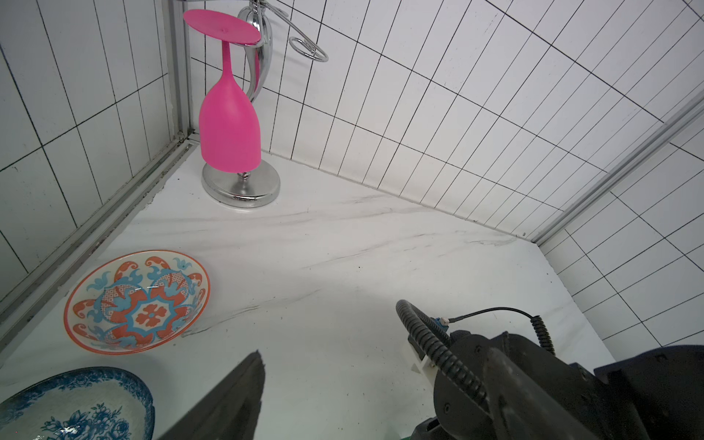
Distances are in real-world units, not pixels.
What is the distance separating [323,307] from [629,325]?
798 millimetres

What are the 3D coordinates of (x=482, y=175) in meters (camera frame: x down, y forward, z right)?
(-0.126, 0.726, 0.347)

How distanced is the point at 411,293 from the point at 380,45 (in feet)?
1.591

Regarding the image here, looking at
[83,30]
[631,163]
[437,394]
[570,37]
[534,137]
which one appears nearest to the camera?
[437,394]

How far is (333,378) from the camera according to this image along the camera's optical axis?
34.7 cm

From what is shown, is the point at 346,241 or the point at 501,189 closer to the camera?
the point at 346,241

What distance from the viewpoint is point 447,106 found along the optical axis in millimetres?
598

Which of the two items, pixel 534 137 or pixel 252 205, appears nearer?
pixel 252 205

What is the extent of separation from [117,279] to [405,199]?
0.628 metres

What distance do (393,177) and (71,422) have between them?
2.175 ft

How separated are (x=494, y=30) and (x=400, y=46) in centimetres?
19.5

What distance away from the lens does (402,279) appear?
52.1 cm

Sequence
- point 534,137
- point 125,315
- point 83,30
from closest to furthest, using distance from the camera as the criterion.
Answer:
point 125,315
point 83,30
point 534,137

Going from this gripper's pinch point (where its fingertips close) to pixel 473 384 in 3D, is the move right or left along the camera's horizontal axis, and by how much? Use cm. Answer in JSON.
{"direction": "right", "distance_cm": 4.7}

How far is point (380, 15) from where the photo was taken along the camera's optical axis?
0.482 m

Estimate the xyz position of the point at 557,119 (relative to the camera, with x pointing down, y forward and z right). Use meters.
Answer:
(-0.246, 0.636, 0.498)

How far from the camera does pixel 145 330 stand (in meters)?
0.294

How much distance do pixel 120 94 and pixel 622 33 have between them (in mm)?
973

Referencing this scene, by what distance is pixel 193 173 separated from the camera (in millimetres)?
481

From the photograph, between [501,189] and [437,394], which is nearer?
[437,394]

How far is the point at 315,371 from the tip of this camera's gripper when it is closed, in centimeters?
29.5

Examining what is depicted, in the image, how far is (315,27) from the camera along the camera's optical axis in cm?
48.7

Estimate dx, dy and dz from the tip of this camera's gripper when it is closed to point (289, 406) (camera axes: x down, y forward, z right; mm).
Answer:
(165, 211, -93)

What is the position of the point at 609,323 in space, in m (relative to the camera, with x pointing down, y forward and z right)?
(0.262, 0.677, 0.672)

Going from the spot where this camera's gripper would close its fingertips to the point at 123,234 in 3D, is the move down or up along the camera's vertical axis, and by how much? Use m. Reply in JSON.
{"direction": "up", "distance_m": 0.033}

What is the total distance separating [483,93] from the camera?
1.925 feet

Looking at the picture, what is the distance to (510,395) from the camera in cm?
7.1
